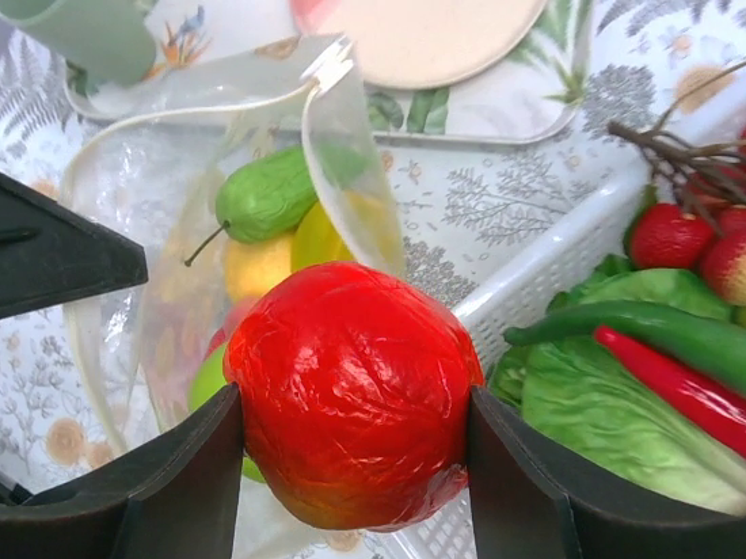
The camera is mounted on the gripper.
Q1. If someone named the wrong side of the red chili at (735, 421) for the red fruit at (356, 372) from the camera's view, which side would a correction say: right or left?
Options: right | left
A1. left

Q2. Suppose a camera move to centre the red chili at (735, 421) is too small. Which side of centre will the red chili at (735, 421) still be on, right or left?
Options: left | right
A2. right

